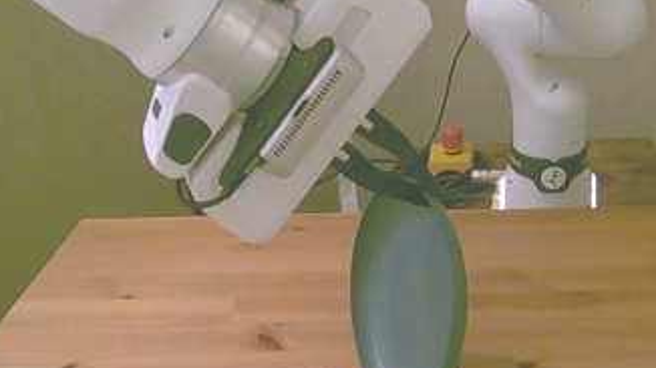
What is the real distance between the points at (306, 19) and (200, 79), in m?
0.078
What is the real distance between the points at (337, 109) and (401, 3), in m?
0.080
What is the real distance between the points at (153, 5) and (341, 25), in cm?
11.8
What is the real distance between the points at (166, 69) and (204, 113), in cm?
3.3
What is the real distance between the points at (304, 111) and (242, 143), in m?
0.045
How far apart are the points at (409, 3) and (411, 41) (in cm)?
2.5
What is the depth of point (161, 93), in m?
0.501
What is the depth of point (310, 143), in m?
0.528
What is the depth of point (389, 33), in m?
0.512
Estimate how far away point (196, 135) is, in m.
0.479
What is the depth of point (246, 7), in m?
0.454
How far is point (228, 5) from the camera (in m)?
0.445
